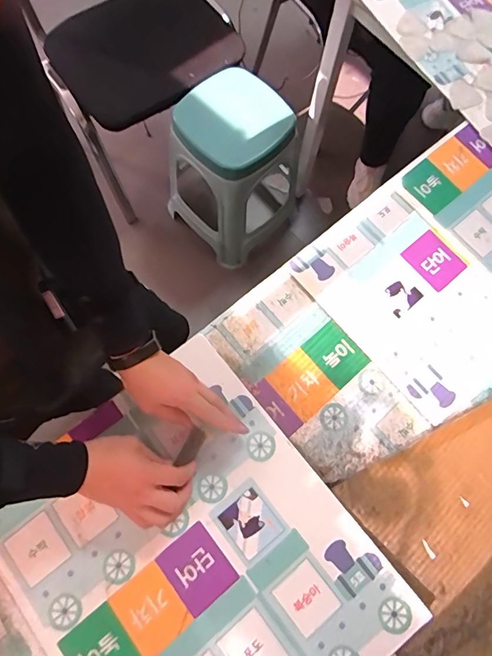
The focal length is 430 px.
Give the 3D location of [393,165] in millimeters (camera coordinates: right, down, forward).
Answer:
(659, -727, 1904)

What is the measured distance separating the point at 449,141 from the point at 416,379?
43.4 cm

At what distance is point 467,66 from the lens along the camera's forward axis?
0.81 m

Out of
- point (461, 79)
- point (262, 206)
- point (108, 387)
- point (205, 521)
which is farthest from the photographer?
point (262, 206)

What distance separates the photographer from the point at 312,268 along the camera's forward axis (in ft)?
2.18

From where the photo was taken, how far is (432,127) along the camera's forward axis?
5.683 ft

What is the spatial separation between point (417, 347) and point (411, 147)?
1488 millimetres

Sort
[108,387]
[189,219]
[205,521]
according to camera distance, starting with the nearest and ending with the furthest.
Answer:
[205,521] < [108,387] < [189,219]

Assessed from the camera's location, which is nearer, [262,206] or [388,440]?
[388,440]

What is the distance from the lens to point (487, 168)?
0.73 meters

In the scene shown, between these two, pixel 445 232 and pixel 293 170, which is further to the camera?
pixel 293 170

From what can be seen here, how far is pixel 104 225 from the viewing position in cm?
44.5

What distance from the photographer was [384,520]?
1.811ft

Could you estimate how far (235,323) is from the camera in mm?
629

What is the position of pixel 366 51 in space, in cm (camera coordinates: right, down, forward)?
(36.4, -83.3, 128.7)

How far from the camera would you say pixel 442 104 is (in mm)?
1701

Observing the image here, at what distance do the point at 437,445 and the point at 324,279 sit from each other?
286 mm

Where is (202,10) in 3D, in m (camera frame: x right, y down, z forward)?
(-0.128, -0.931, 1.252)

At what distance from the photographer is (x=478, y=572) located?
1.797 feet

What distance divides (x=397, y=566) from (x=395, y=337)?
30.4 cm

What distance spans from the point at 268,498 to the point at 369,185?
126.8 centimetres

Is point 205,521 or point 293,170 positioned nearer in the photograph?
point 205,521

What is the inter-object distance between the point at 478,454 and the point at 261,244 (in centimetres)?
109.0
